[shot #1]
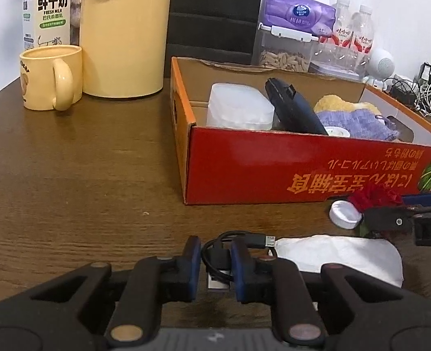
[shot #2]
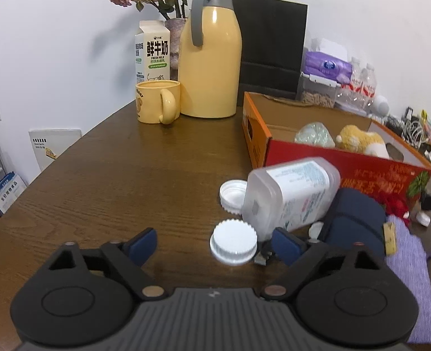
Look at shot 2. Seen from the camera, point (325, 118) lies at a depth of 40.5 centimeters.
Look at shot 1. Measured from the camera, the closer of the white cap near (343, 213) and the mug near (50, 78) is the white cap.
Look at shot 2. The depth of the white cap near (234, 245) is 16.2 centimeters.
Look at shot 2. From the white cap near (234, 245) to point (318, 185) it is 8.7 centimeters.
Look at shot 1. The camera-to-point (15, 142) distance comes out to 29.6 centimeters.
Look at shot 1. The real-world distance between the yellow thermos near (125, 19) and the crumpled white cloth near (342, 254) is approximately 38.6 centimeters.
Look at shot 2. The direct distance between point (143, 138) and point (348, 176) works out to 32.4 centimeters.
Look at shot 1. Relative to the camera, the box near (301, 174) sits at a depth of 24.8 centimeters.
